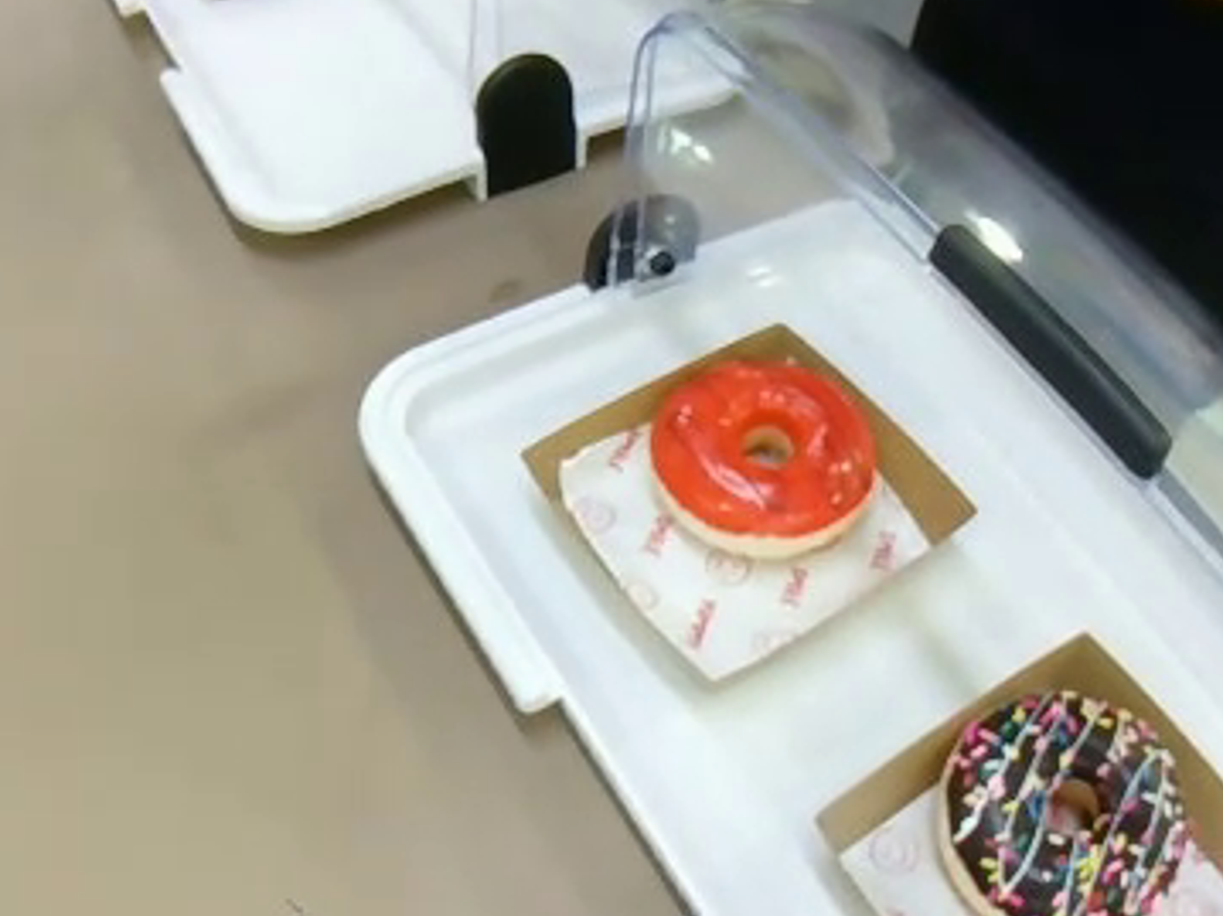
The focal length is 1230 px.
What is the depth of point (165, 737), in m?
0.46
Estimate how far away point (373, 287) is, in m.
0.58
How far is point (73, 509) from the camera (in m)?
0.51
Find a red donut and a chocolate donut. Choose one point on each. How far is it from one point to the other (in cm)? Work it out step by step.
Red donut: pixel (764, 447), depth ≈ 49.9 cm
Chocolate donut: pixel (1067, 835), depth ≈ 41.2 cm
Offset in the image plane ≈ 17.7 cm
Depth offset = 49.9 − 41.2 = 8.7 cm
Straight-line distance = √(offset in the image plane² + depth offset²) = √(17.7² + 8.7²) = 19.7 cm
